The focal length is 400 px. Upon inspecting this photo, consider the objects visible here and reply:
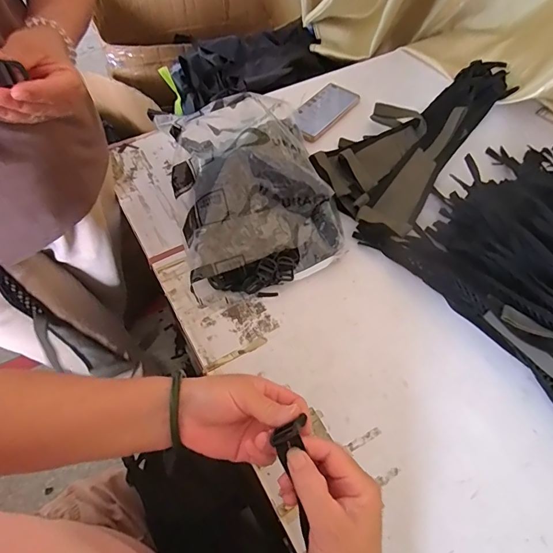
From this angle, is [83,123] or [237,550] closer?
[237,550]

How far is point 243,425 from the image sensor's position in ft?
1.210

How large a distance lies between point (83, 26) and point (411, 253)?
1.749 feet

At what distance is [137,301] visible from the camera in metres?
1.341

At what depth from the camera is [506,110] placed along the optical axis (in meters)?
0.759

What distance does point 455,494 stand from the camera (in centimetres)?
43.4

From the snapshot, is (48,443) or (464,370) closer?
(48,443)

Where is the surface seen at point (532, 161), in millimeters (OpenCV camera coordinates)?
(445, -200, 691)

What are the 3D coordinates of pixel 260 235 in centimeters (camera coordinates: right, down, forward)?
(-2.3, -5.6, 54.7)

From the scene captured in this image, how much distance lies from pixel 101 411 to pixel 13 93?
10.28 inches

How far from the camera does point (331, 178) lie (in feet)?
2.014

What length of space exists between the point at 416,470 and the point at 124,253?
951 mm

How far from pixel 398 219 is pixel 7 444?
0.529 m

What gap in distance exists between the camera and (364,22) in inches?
43.62

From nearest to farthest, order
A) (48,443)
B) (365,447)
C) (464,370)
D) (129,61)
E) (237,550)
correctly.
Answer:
(48,443) < (237,550) < (365,447) < (464,370) < (129,61)

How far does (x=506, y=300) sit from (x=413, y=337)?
0.125 metres

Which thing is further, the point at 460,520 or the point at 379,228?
the point at 379,228

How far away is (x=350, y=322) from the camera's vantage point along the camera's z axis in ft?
1.788

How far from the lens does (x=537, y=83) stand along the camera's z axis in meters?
0.697

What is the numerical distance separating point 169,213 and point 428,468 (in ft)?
1.622

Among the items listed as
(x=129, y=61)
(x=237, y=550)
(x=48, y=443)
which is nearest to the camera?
(x=48, y=443)

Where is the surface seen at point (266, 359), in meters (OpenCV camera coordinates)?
(-0.013, 0.106, 0.508)

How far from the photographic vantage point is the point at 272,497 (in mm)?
430
